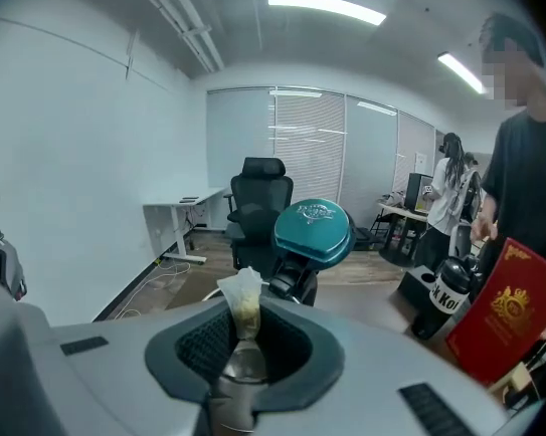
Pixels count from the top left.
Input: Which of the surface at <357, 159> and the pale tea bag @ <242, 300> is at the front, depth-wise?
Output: pale tea bag @ <242, 300>
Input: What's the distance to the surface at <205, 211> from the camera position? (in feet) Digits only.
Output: 7.9
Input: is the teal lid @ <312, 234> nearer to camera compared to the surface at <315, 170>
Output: Yep
